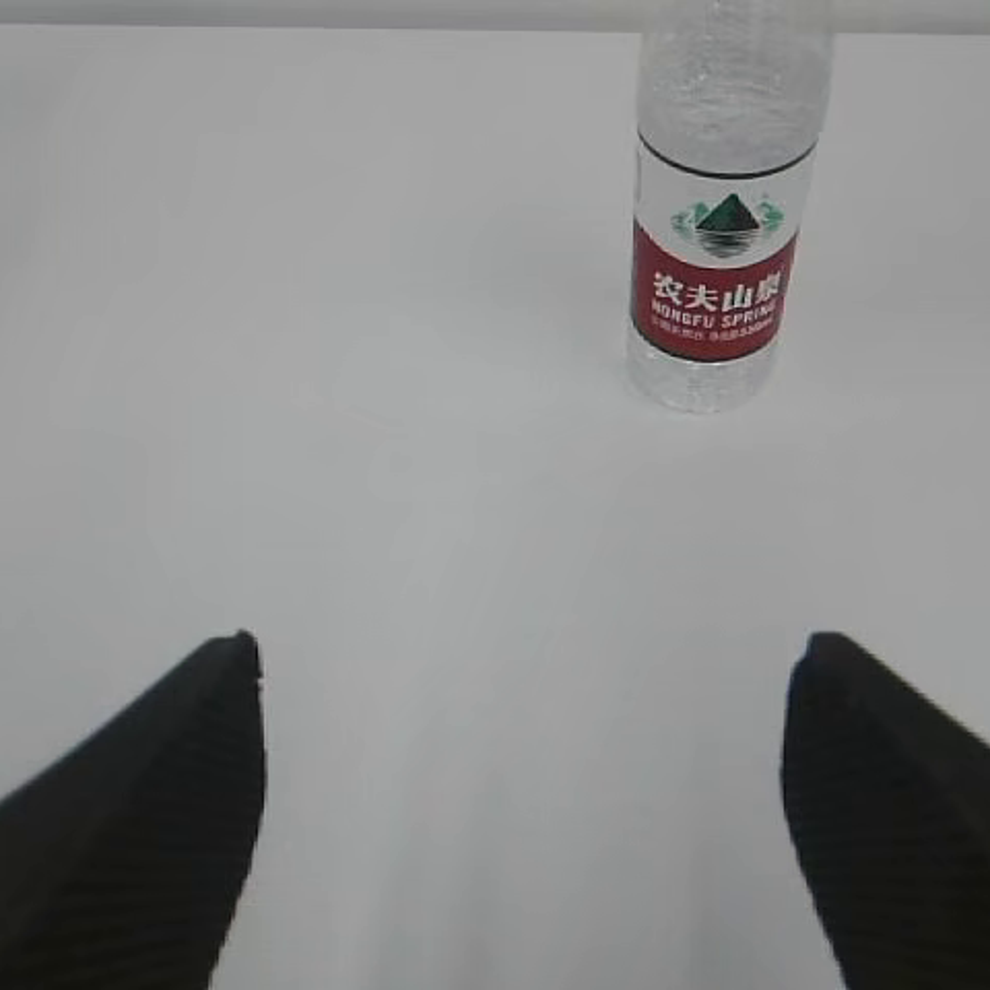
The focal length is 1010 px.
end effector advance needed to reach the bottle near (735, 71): 240 mm.
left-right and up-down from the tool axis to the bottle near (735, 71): Right: 74 mm and up: 51 mm.
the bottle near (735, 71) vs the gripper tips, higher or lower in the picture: Higher.
